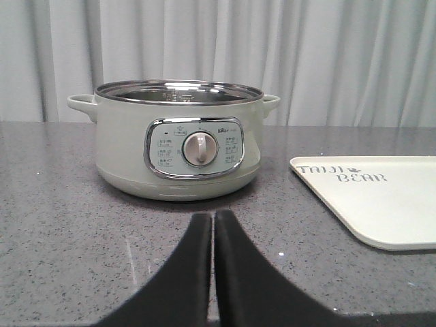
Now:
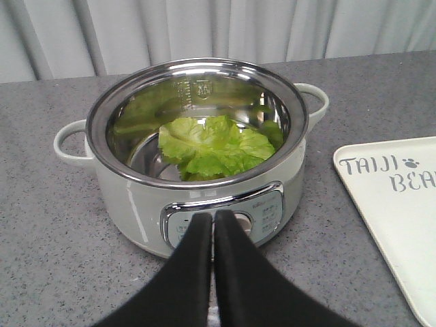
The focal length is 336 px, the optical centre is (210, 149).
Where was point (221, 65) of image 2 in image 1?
[200, 85]
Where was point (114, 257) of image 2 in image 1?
[95, 202]
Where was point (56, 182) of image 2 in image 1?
[50, 167]
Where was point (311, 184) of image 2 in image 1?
[272, 176]
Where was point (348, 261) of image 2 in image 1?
[299, 212]
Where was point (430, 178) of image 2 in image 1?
[369, 177]
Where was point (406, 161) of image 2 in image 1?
[350, 169]
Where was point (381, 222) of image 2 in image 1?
[327, 194]
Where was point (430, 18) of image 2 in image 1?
[367, 99]
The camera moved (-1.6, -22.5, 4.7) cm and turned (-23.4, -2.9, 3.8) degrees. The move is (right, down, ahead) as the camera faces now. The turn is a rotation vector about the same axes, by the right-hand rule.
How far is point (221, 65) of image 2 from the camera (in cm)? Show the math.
In image 1: (200, 85)
Lens distortion: small
Without the rotation = (200, 85) rotated by (23.4, 2.9, -3.8) degrees = (207, -79)
Parallax in y = -79 − 65 = -144 px
Pixels from centre = -79 − 149 = -228 px
Depth = (focal length × move down − pixels from centre × move ahead) ÷ parallax = (336 × (-22.5) − (-228) × 4.7) ÷ (-144) = (-7560 − (-1071.6)) ÷ (-144) = -6488.4 ÷ (-144) = 45.1 cm
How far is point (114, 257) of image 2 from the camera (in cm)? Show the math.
In image 1: (95, 202)
Lens distortion: small
Without the rotation = (95, 202) rotated by (23.4, 2.9, -3.8) degrees = (111, 70)
Parallax in y = 70 − 257 = -187 px
Pixels from centre = 70 − 149 = -79 px
Depth = (focal length × move down − pixels from centre × move ahead) ÷ parallax = (336 × (-22.5) − (-79) × 4.7) ÷ (-187) = (-7560 − (-371.3)) ÷ (-187) = -7188.7 ÷ (-187) = 38.4 cm
